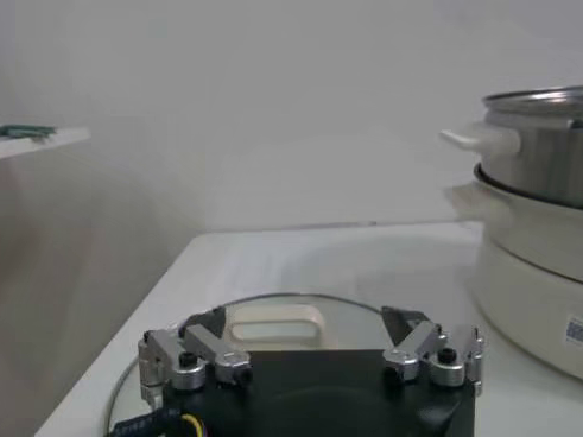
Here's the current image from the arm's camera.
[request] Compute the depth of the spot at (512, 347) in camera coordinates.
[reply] 14.0 in
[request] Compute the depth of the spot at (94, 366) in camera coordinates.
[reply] 14.5 in
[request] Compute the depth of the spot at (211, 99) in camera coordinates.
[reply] 25.3 in
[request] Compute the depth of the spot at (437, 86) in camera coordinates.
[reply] 24.3 in
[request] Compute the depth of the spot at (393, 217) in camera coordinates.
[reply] 27.2 in
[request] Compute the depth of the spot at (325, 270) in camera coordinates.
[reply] 21.2 in
